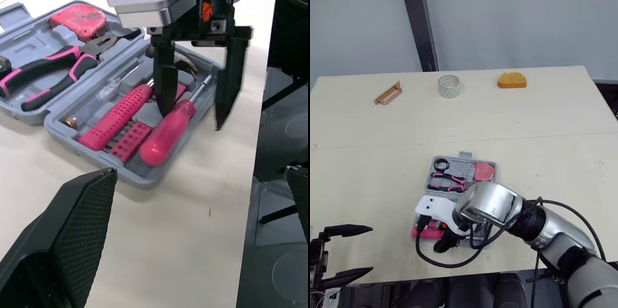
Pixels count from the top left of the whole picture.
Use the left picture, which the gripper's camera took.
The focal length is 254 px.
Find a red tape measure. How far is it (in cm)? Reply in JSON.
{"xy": [78, 16], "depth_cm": 32.7}
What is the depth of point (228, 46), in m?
0.19
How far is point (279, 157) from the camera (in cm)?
41.3
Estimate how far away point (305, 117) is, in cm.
39.8
